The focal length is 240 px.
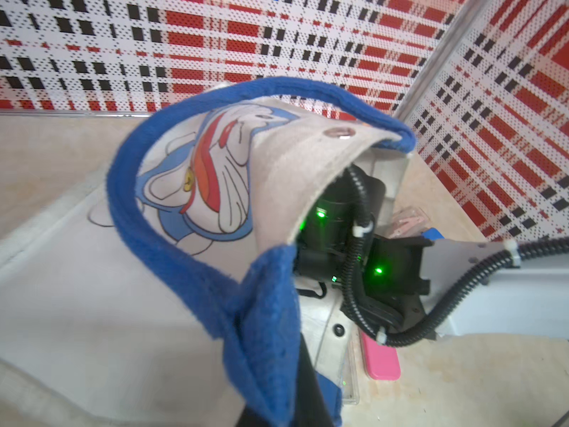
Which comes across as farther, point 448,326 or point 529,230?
point 529,230

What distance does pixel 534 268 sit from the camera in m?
0.16

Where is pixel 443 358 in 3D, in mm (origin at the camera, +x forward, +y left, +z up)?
(400, -262, -224)

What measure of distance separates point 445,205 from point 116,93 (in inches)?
32.94

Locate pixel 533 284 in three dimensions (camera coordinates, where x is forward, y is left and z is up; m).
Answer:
(0.150, -0.154, -0.041)

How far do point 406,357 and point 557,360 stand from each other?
331mm

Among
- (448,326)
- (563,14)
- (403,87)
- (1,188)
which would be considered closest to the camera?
(448,326)

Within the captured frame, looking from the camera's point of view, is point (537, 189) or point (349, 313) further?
point (537, 189)

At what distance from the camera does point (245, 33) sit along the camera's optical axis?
51.6cm

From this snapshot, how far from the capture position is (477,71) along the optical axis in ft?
2.08

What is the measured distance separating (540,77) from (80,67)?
969 millimetres

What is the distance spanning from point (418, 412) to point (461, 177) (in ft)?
1.98

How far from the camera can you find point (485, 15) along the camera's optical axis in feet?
1.97

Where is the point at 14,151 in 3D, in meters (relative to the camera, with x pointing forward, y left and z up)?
(0.405, 0.468, 0.101)

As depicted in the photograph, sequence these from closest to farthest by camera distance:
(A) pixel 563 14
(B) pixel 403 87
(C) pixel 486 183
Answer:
1. (A) pixel 563 14
2. (C) pixel 486 183
3. (B) pixel 403 87

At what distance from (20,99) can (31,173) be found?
197mm

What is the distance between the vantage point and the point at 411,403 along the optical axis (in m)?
0.35

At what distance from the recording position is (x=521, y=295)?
0.15m

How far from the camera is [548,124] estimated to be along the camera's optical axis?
0.53 metres

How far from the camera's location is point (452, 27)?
0.65 meters

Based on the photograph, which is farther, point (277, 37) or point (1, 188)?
point (277, 37)

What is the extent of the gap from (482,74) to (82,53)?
3.011 feet

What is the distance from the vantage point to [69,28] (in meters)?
0.41
